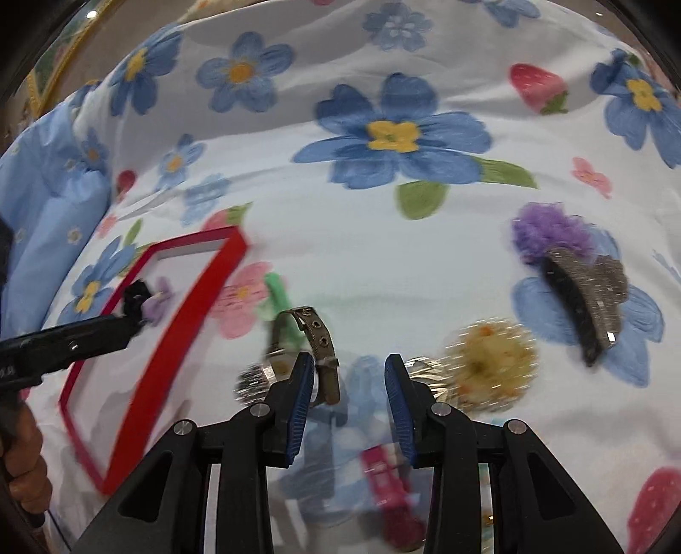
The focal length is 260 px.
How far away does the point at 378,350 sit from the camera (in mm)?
159

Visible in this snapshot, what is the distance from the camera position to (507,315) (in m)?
0.151

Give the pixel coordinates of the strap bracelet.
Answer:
(319, 340)

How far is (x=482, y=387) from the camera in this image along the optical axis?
4.54 inches

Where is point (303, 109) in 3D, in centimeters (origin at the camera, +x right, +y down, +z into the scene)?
(-7.0, -30.1, 35.2)

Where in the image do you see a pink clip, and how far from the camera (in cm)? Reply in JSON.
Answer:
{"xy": [387, 473], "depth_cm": 10.8}

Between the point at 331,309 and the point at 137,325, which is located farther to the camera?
the point at 137,325

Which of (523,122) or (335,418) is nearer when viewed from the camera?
(335,418)

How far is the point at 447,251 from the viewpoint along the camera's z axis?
7.79 inches

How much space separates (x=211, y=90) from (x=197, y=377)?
18.58 inches

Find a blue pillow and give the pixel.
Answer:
[46, 187]

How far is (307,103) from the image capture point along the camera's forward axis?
1.131 ft

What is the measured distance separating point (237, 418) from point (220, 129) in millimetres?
502

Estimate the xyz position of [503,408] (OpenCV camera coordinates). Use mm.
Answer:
(88, 64, 116)

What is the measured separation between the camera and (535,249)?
16.8 centimetres

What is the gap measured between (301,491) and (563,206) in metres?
0.348

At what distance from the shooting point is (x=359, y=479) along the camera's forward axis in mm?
114

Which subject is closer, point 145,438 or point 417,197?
point 145,438

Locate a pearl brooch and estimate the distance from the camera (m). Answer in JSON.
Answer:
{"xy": [485, 362], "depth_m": 0.116}

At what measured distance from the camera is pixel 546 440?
0.313 ft

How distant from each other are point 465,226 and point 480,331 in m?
0.117
